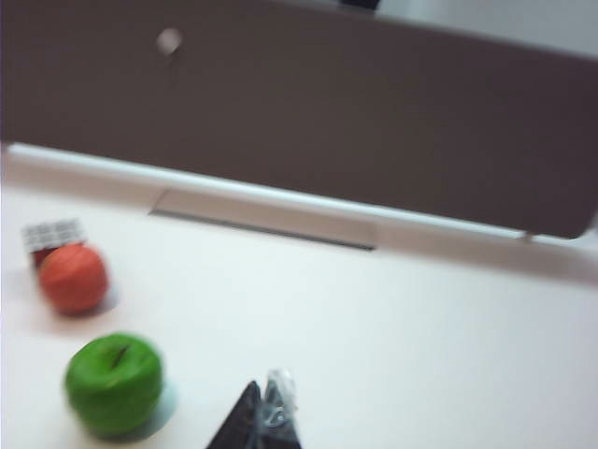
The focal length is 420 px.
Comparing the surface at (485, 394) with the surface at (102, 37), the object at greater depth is the surface at (102, 37).
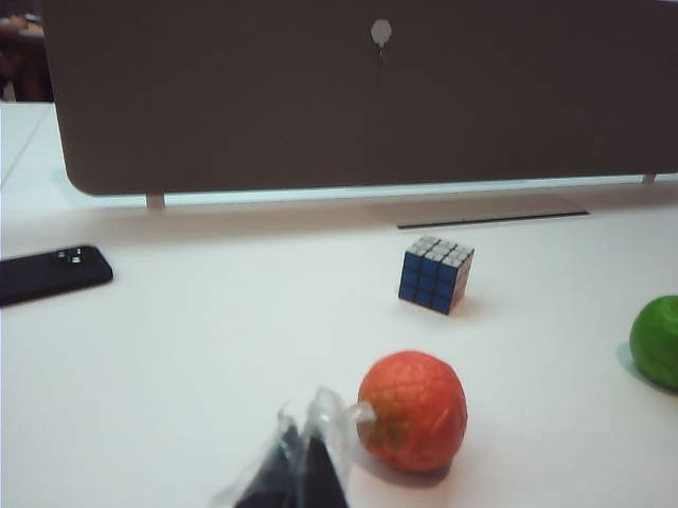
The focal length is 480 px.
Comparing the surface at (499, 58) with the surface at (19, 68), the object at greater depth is the surface at (19, 68).
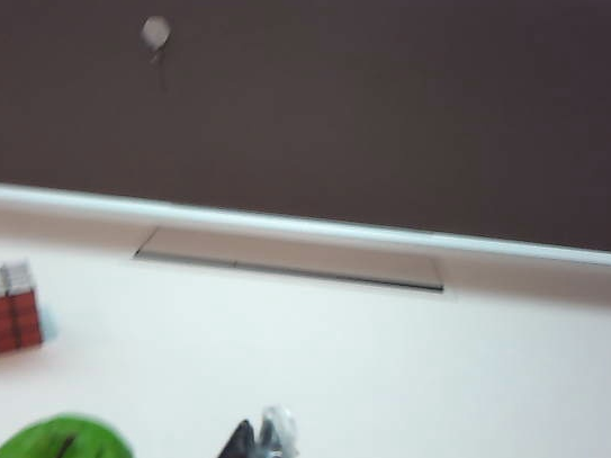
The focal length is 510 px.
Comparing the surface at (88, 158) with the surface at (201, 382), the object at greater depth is the surface at (88, 158).
